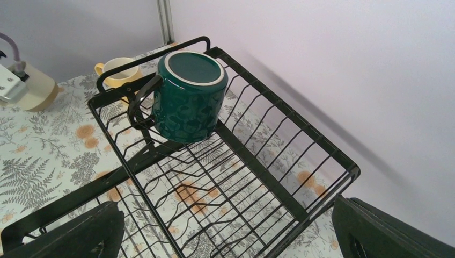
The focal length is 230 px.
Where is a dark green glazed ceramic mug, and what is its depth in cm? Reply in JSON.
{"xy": [186, 85], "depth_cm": 24.2}
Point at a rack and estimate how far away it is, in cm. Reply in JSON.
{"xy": [226, 194], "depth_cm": 48.0}
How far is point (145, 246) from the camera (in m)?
0.41
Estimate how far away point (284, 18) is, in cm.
40.0
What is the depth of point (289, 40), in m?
0.41
